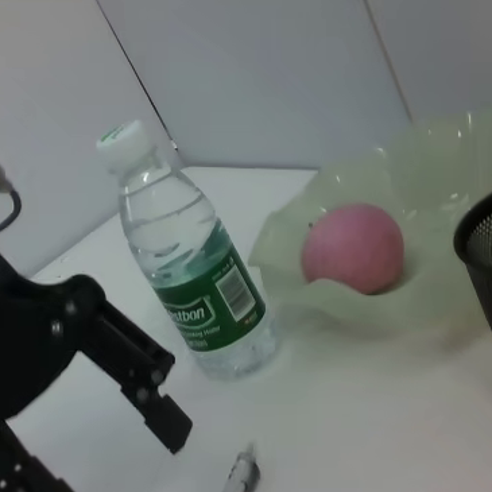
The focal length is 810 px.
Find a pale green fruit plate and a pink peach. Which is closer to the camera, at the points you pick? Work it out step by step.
Pale green fruit plate: at (440, 166), depth ≈ 58.2 cm
Pink peach: at (352, 246), depth ≈ 51.4 cm
Depths: 51.4 < 58.2
Answer: pink peach
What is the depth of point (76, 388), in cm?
65.2
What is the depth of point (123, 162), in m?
0.480
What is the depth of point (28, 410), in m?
0.659
